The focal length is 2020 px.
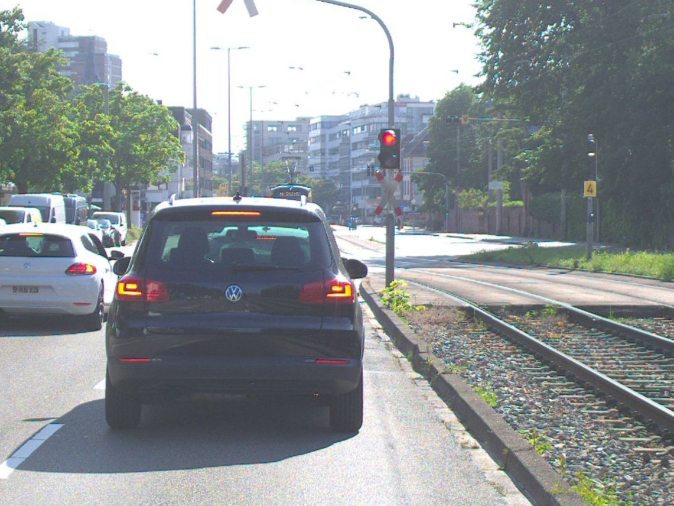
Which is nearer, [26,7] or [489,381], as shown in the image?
[489,381]

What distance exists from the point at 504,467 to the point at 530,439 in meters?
0.46

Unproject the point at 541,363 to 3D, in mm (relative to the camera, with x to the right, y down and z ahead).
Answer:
(2134, 1139, 21111)

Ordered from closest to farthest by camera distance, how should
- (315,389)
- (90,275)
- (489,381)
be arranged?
(315,389)
(489,381)
(90,275)

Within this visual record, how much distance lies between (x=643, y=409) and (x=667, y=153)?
197ft

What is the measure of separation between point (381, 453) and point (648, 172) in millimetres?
64237

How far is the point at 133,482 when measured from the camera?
11440mm

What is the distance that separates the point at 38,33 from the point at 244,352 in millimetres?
67571

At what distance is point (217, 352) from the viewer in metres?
13.5

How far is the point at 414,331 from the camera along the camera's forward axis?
25921mm

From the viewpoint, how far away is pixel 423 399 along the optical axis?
56.1 ft

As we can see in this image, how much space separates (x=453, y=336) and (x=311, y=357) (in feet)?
35.4

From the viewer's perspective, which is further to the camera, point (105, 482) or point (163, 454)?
point (163, 454)

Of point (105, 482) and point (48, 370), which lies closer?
point (105, 482)

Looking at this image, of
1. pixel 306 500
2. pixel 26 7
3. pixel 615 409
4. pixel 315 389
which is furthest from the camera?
pixel 26 7

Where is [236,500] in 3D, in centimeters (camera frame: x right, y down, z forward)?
(-53, 130, 1071)

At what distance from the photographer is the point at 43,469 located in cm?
1189

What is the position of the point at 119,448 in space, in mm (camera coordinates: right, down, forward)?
(-1403, 1249, 13025)

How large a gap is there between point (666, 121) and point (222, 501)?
217 ft

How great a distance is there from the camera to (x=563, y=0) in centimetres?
7963

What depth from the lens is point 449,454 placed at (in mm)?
13099

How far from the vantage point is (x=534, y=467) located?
1193 cm

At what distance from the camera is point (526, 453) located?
12421 millimetres
